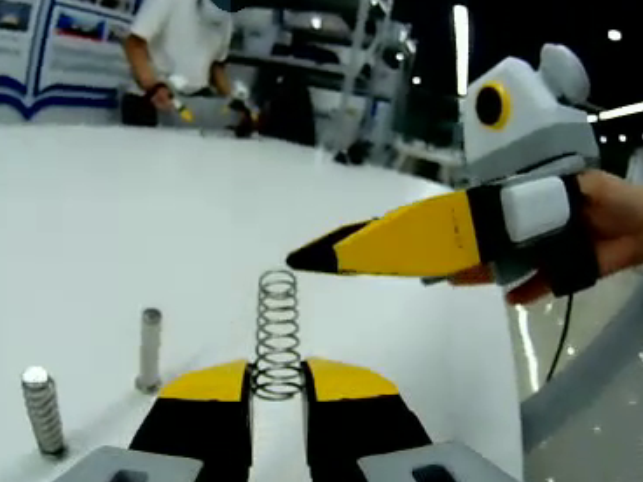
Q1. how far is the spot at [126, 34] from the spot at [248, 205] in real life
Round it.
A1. 224 cm

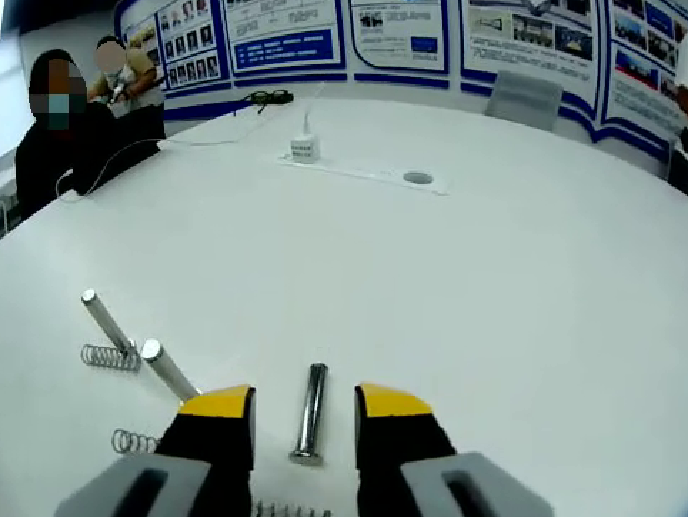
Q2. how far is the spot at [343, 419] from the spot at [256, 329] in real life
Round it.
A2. 9 cm

